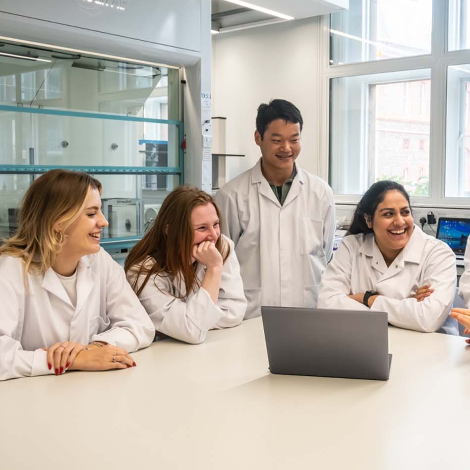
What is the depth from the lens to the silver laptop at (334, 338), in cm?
177.1
